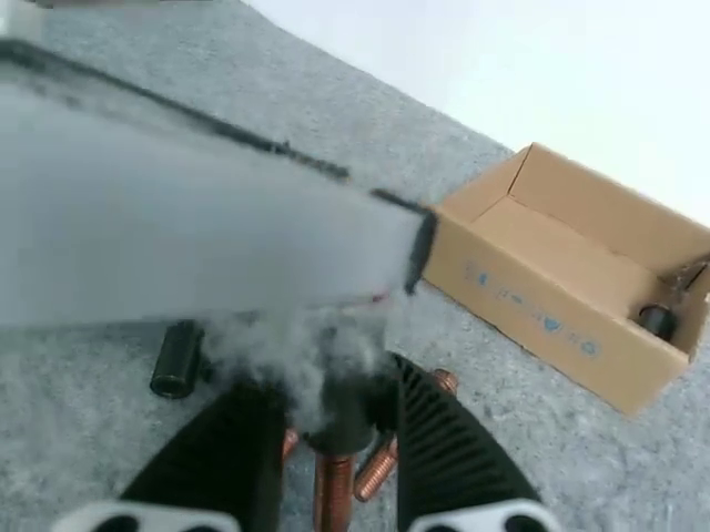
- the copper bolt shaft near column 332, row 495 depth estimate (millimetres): 129
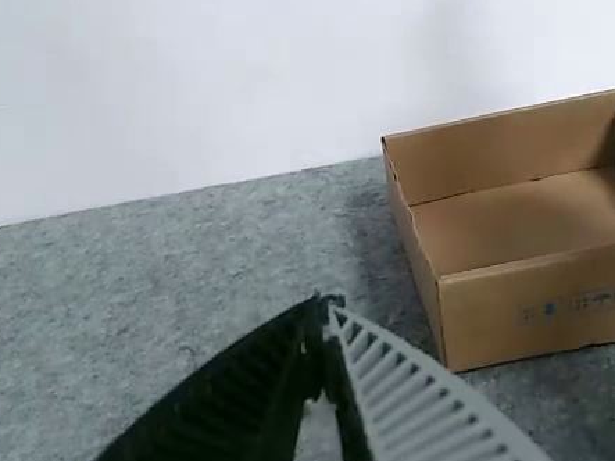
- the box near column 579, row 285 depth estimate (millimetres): 249
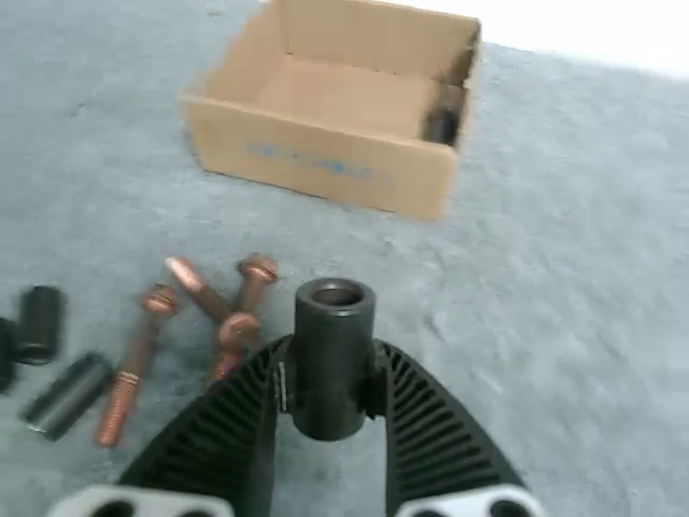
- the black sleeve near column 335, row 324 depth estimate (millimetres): 111
